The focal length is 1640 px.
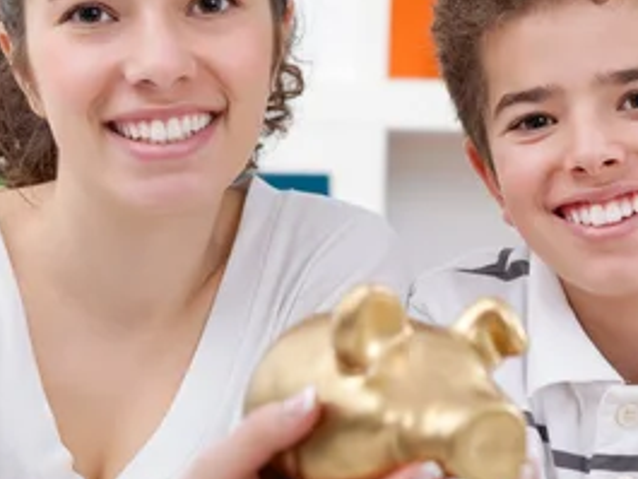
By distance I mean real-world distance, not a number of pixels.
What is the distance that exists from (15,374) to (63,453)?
2.7 inches

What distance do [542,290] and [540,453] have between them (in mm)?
128

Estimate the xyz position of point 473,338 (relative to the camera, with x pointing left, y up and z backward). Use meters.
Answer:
(-0.07, -0.05, -0.75)

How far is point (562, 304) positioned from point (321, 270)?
18 cm

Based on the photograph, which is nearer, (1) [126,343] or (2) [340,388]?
(2) [340,388]

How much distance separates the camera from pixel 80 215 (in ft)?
4.01

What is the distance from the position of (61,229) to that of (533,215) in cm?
36

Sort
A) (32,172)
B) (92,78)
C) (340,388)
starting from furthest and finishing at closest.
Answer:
1. (32,172)
2. (92,78)
3. (340,388)

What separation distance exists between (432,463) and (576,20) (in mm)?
516

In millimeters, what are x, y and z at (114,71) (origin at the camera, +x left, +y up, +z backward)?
(138, 113, -1108)

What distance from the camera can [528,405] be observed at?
118 centimetres

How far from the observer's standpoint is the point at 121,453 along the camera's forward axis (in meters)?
1.20

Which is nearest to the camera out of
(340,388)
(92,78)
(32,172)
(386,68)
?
(340,388)

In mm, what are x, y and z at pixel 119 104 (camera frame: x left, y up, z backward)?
(136, 92, -1121)

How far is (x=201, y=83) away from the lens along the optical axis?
1121mm

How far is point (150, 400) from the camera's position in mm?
1222

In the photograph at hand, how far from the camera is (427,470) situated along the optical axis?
70 centimetres

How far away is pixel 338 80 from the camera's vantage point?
202 cm

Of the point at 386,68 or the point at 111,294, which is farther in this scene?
the point at 386,68

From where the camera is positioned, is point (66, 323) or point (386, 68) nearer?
point (66, 323)

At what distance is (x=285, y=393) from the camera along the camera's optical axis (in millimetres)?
747

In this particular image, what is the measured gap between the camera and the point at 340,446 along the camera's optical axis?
72 centimetres

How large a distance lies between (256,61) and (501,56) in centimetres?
17
